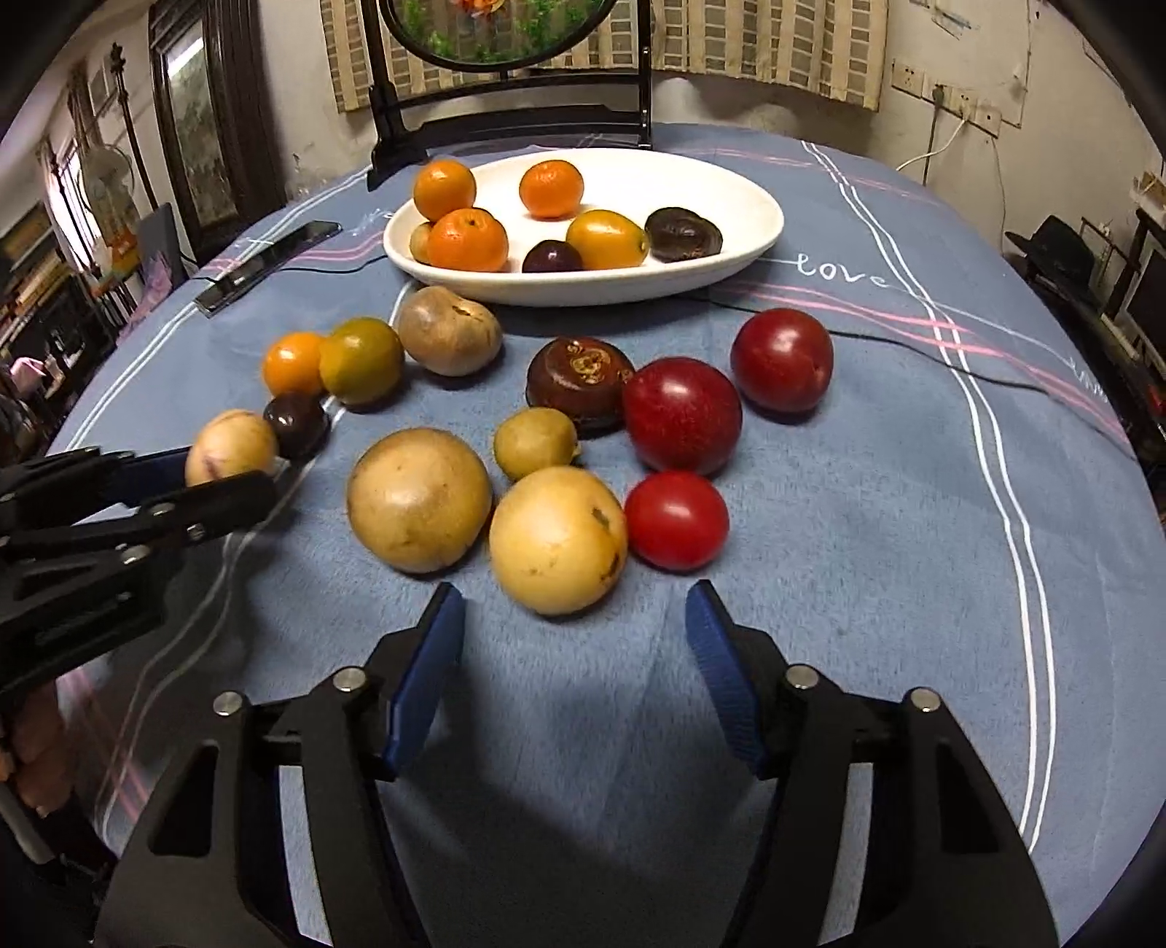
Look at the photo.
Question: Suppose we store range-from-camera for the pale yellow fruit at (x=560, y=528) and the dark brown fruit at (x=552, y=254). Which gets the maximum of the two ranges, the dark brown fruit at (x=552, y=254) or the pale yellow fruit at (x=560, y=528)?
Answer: the dark brown fruit

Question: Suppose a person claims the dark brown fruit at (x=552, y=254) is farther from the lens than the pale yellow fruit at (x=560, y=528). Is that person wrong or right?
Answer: right

